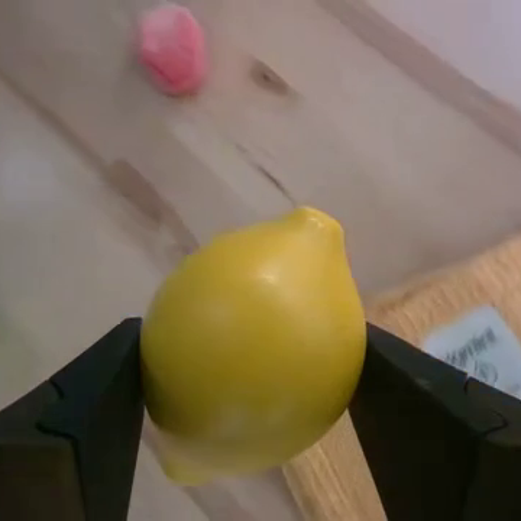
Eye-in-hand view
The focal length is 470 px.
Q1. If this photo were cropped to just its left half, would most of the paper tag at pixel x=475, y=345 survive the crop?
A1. no

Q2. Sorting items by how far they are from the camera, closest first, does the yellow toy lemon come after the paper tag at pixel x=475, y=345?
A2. no

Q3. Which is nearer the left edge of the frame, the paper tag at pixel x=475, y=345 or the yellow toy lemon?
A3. the yellow toy lemon

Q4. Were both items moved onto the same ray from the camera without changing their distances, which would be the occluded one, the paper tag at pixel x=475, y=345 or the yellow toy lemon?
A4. the paper tag

